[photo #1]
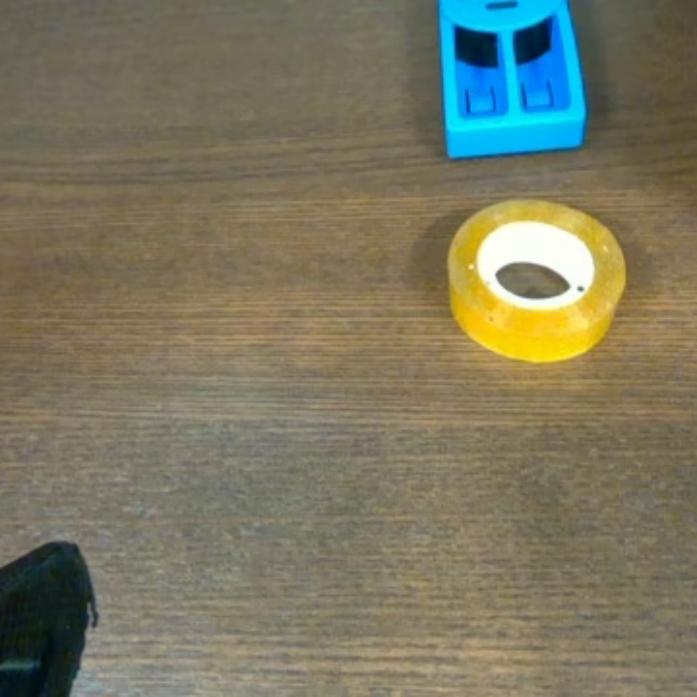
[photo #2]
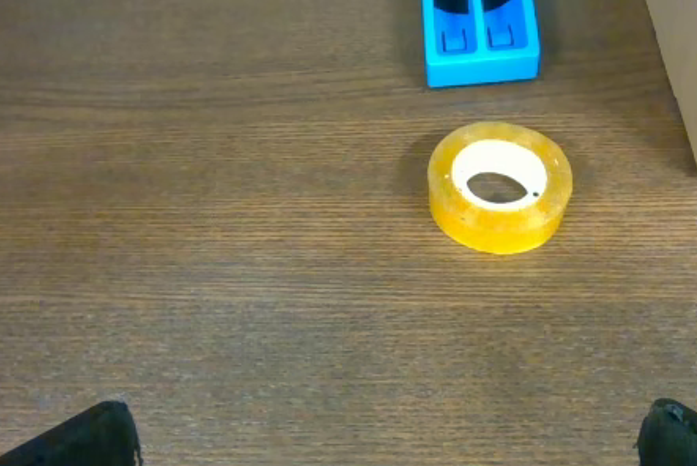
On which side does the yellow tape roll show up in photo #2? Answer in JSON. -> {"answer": "right"}
